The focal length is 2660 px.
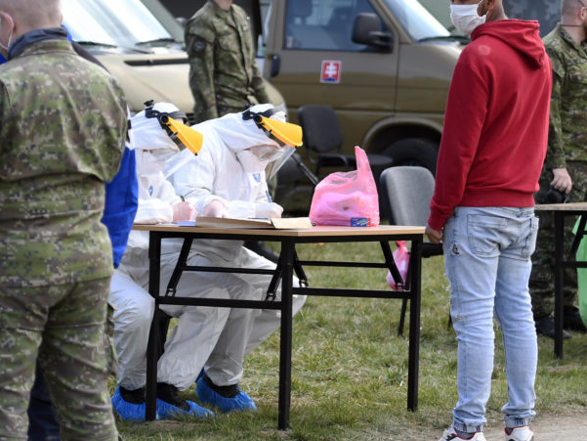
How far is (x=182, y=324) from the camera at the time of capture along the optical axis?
1161cm

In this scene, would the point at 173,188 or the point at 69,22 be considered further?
the point at 69,22

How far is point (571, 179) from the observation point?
15245 millimetres

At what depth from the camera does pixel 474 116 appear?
33.2ft

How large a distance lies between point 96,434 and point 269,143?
14.5ft

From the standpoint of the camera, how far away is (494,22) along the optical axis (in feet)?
34.0

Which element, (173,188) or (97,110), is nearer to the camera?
(97,110)

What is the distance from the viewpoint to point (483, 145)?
1027 cm

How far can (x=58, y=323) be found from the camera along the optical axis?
7423 millimetres

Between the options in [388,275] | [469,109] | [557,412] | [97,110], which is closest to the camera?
[97,110]

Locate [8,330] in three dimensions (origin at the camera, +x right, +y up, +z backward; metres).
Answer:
(-0.77, -0.30, -7.24)

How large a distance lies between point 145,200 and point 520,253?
178 centimetres

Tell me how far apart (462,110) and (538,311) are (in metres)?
5.48

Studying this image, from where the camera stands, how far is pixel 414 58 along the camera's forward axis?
20.9m

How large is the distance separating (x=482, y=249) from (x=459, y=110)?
56 cm

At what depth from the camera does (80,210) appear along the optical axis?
734 cm

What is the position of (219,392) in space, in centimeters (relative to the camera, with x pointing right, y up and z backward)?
(-34, -78, -1206)

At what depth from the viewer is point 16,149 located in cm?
717

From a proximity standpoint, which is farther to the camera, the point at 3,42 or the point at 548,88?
the point at 548,88

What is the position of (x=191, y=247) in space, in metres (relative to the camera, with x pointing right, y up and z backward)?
(-0.45, -0.12, -11.89)

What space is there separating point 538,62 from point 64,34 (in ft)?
10.7

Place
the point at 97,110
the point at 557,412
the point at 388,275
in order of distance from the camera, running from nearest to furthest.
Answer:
the point at 97,110 < the point at 557,412 < the point at 388,275

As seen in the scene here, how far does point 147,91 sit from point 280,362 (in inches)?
307
